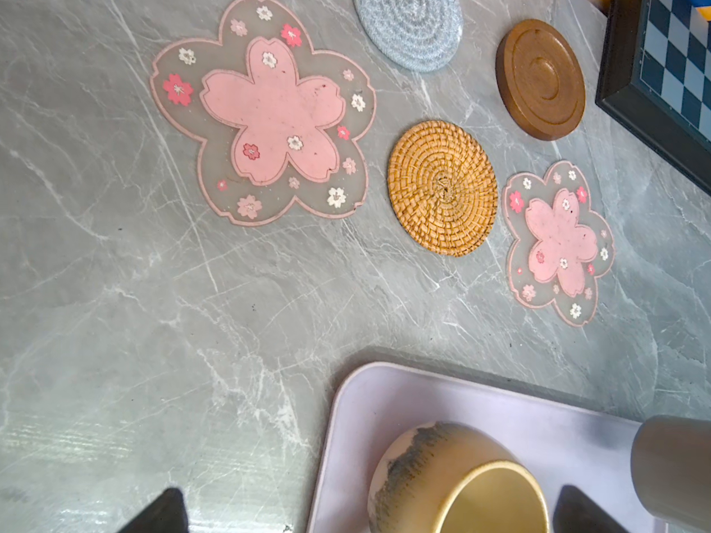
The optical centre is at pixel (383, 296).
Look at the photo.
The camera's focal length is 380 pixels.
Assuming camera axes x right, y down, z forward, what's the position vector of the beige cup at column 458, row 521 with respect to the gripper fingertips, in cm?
(5.7, 9.2, 15.8)
